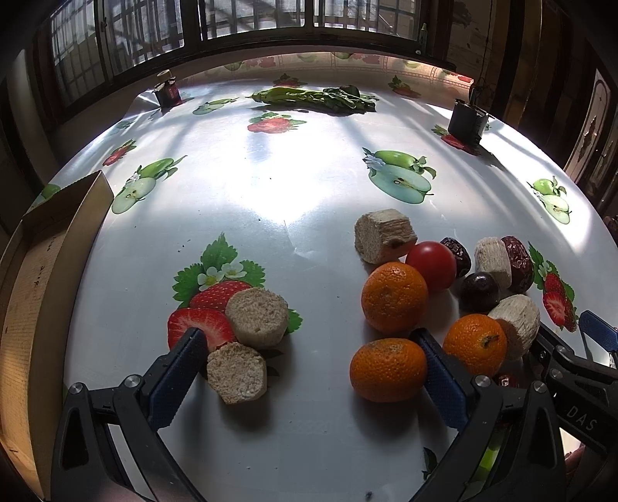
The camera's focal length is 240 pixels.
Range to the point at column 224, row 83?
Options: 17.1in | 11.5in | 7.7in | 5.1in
17.1in

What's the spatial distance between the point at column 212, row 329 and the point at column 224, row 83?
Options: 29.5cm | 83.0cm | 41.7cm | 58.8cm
58.8cm

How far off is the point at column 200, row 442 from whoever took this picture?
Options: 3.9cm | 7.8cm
7.8cm

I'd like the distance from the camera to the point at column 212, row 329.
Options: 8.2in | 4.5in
4.5in

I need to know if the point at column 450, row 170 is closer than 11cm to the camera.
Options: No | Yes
No

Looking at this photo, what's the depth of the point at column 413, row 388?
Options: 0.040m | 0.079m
0.079m

